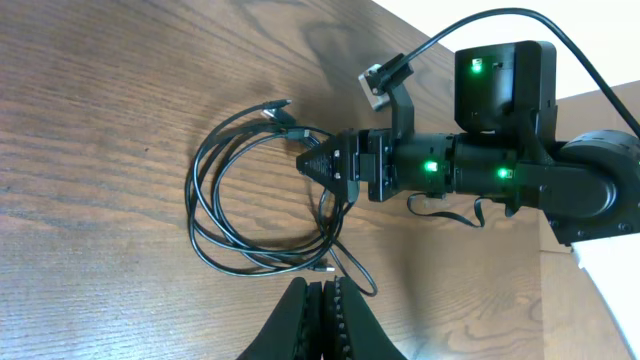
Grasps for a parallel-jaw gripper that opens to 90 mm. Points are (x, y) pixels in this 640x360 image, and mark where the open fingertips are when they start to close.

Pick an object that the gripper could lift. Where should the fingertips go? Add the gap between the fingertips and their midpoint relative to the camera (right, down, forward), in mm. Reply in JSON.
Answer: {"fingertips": [[187, 205], [210, 117]], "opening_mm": 90, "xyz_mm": [-119, -20, 313]}

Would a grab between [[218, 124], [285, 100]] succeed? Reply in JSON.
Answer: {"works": false, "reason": "blocked"}

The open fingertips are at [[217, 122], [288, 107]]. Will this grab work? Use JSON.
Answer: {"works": false, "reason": "blocked"}

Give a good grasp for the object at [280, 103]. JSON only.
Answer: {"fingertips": [[257, 98], [260, 118]]}

